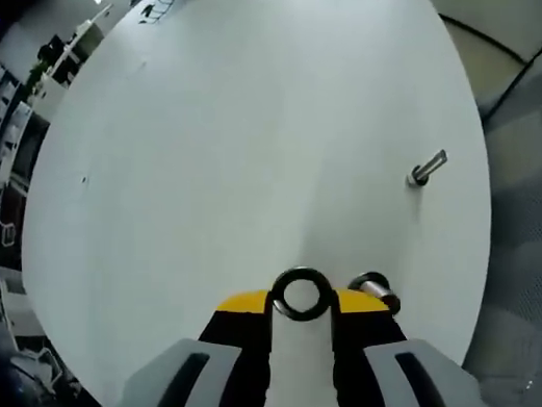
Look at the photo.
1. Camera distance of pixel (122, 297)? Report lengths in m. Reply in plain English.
Pixel (122, 297) appears at a camera distance of 0.229 m.
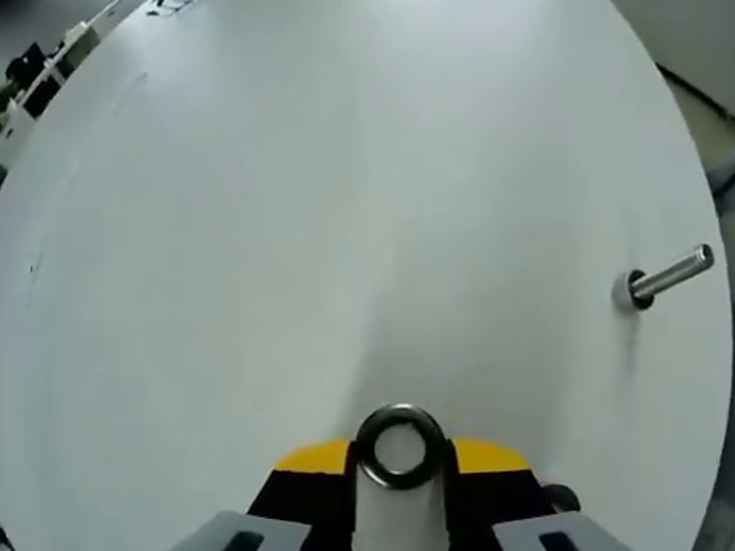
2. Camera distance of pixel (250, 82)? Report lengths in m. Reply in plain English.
Pixel (250, 82) appears at a camera distance of 0.217 m.
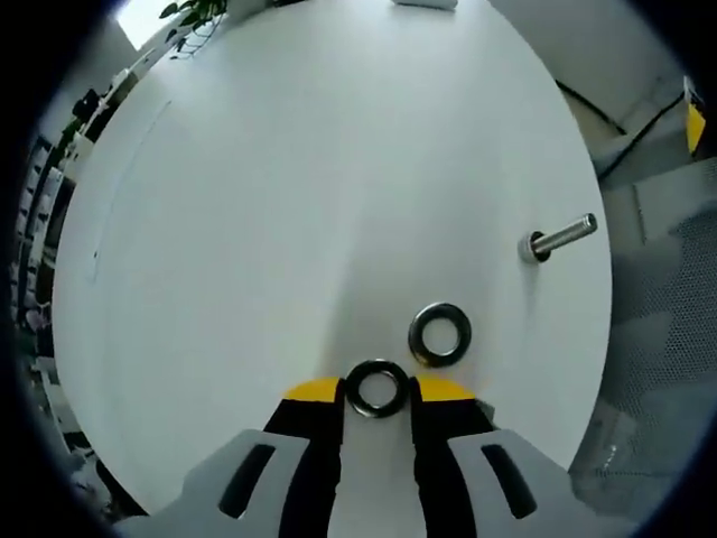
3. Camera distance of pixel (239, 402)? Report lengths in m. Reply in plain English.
Pixel (239, 402) appears at a camera distance of 0.127 m.
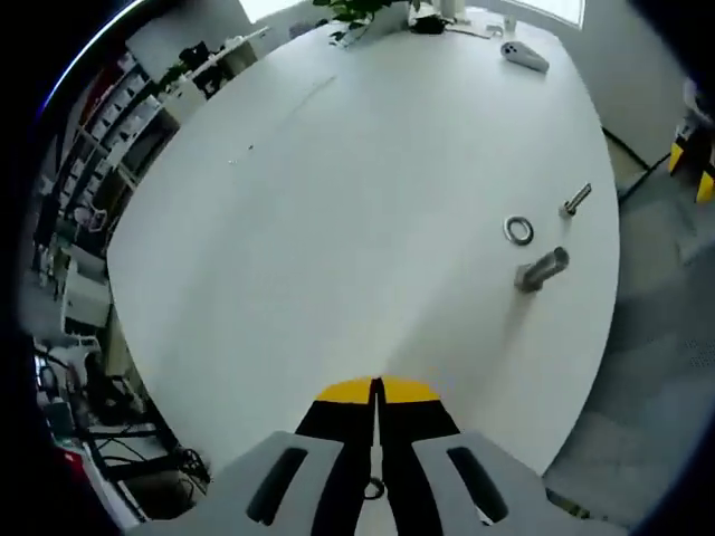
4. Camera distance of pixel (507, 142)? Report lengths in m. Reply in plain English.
Pixel (507, 142) appears at a camera distance of 0.262 m.
